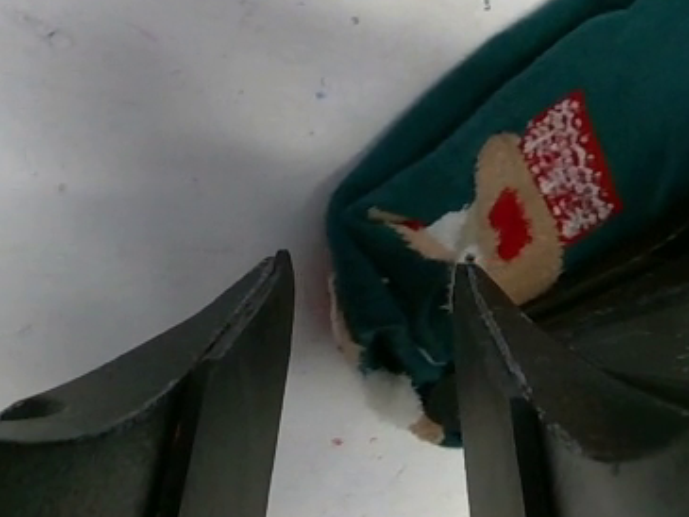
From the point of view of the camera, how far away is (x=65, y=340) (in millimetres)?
149

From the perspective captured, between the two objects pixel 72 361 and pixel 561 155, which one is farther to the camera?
pixel 561 155

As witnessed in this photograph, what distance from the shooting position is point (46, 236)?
0.139 meters

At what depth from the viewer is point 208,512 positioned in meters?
0.092

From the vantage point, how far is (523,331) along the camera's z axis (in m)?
0.104

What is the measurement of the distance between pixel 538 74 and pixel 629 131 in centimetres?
3.7

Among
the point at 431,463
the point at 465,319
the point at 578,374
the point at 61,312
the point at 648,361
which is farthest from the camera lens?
the point at 431,463

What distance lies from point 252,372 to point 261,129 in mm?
59

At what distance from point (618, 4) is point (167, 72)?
0.119 meters

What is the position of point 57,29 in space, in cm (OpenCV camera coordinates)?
(-4.9, -3.9, 12.6)

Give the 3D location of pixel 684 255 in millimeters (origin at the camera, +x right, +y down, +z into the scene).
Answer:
(81, -1, 171)

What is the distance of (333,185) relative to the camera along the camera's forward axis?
16.6cm

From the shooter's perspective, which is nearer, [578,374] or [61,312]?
[578,374]

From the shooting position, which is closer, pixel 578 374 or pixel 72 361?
pixel 578 374

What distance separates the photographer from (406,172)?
0.162 metres

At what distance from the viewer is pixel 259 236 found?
0.161 meters

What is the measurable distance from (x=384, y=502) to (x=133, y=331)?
9.7 centimetres

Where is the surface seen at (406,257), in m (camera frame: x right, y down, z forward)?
(0.014, 0.000, 0.162)

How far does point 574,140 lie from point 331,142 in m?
0.065

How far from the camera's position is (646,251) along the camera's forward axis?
0.595ft

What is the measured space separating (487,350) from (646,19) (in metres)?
0.126

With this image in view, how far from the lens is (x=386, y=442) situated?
206 mm

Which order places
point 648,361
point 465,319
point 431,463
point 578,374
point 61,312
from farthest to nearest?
point 431,463, point 648,361, point 61,312, point 465,319, point 578,374
